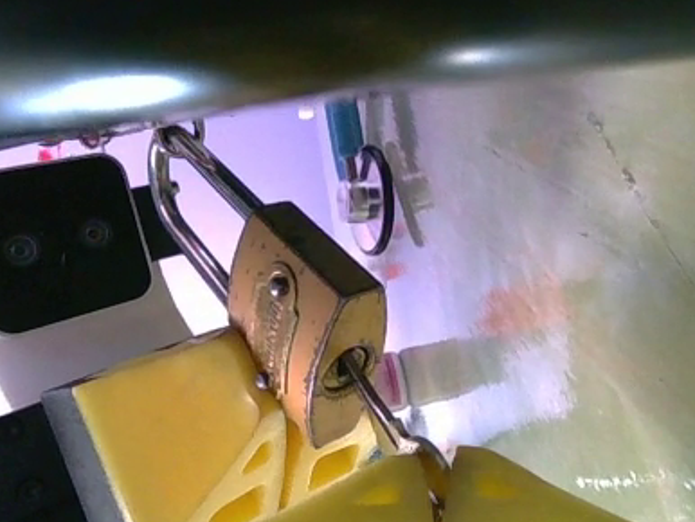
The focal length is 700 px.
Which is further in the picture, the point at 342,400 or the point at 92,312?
the point at 92,312

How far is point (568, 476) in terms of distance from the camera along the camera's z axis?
0.440 ft

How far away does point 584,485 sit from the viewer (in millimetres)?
126

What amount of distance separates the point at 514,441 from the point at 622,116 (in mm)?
104

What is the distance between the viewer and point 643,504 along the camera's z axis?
0.337 feet

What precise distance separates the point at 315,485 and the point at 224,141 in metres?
0.581

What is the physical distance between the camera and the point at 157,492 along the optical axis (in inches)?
4.74

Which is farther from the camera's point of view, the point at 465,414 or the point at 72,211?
the point at 465,414

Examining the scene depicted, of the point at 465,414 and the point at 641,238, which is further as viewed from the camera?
the point at 465,414

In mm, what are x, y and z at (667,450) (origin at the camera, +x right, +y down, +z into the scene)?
(43, 26, 92)

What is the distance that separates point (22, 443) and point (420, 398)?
172 mm

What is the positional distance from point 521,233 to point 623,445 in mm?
46

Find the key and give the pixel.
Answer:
(382, 416)

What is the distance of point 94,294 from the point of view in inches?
7.66

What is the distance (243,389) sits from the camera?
4.64 inches

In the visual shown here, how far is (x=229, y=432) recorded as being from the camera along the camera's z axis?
0.385 feet

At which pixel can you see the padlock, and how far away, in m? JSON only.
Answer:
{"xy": [308, 323], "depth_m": 0.105}

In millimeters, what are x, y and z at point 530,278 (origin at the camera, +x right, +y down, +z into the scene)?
(35, 3, 134)

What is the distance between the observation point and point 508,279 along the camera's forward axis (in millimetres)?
149
